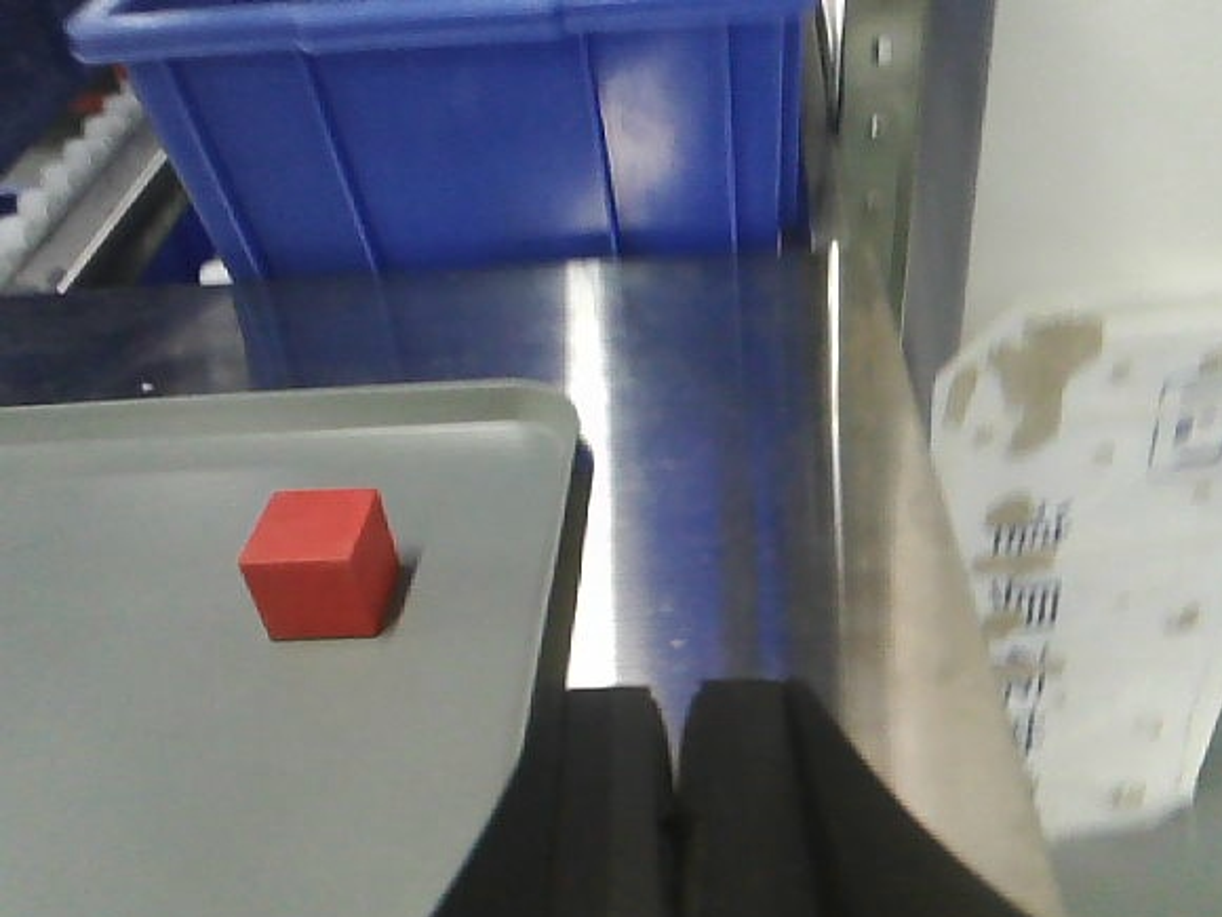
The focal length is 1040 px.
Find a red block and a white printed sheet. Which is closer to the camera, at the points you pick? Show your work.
Red block: at (319, 561), depth ≈ 31.2 cm
White printed sheet: at (1138, 549), depth ≈ 91.8 cm
Compare the depths: 31.2 < 91.8
Closer: red block
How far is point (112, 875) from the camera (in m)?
0.286
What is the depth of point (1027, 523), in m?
0.897
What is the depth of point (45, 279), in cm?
62.0
